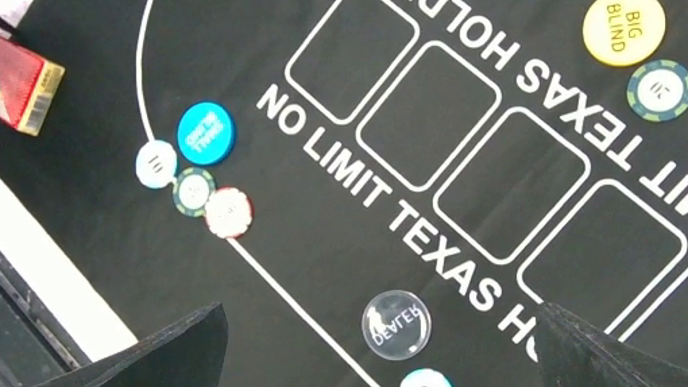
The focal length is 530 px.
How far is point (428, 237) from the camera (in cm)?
37.9
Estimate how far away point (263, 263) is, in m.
0.414
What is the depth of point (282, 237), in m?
0.410
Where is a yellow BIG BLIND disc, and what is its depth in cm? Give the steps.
Position in the image: (625, 22)
Edges: (597, 0), (651, 53)
Size in pixels = sqrt((651 - 597)^2 + (53 - 0)^2) = 76 px
Physical size ≈ 5.1 cm
Depth = focal length * physical size / size in pixels = 530 * 5.1 / 76 = 35.6 cm
